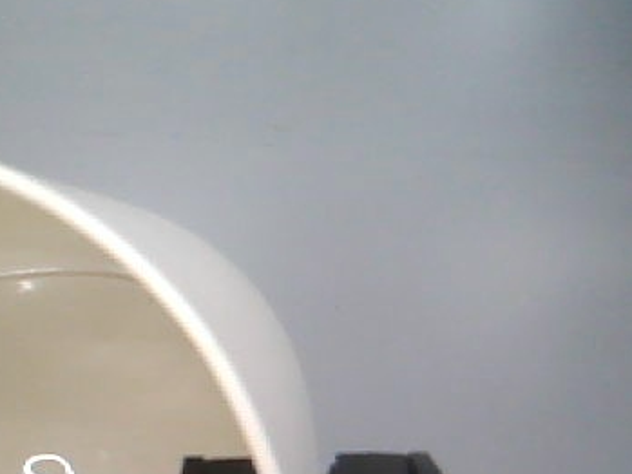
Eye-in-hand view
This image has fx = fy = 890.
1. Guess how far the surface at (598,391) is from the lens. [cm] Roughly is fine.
Estimated at 123 cm.
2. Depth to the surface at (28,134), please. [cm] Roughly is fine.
Roughly 159 cm from the viewpoint.
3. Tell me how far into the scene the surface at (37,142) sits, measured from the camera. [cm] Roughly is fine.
About 158 cm.
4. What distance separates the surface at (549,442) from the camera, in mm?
The surface at (549,442) sits about 1180 mm away.
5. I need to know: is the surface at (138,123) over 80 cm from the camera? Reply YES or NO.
YES.
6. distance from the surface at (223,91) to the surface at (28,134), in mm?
They're about 359 mm apart.
